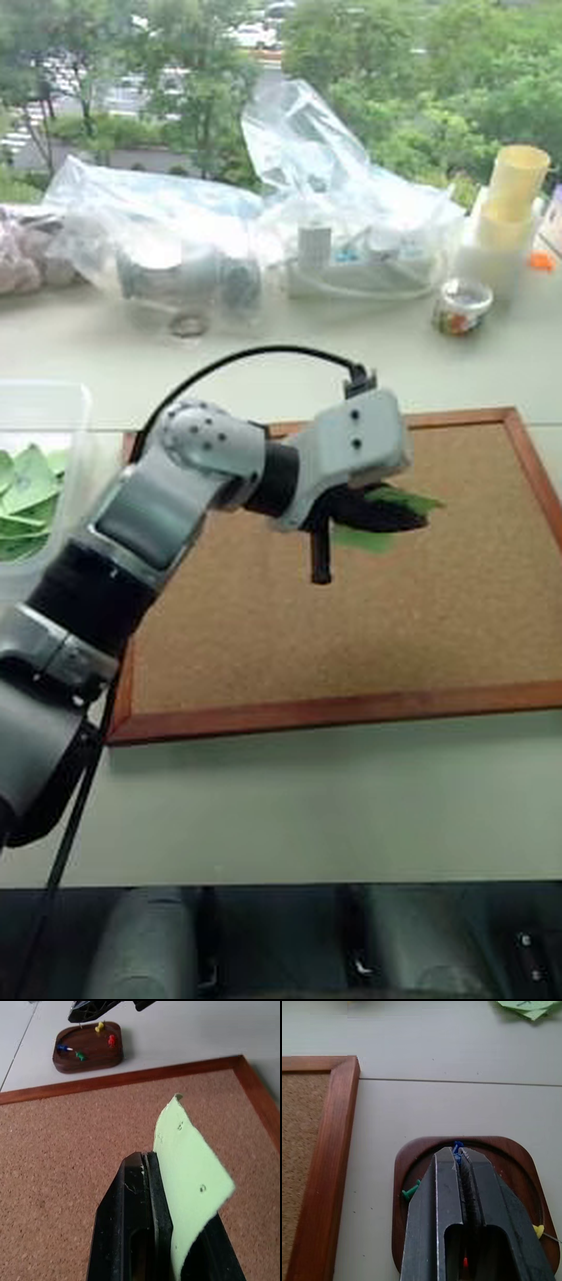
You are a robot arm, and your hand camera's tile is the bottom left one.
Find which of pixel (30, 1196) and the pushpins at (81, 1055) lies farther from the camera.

the pushpins at (81, 1055)

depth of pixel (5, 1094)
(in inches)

9.9 inches

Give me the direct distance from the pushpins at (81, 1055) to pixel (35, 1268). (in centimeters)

23.6 centimeters

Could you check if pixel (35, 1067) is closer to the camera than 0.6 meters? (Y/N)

Y

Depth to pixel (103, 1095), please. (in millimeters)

241 millimeters

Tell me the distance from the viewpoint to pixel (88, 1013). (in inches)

8.1 inches

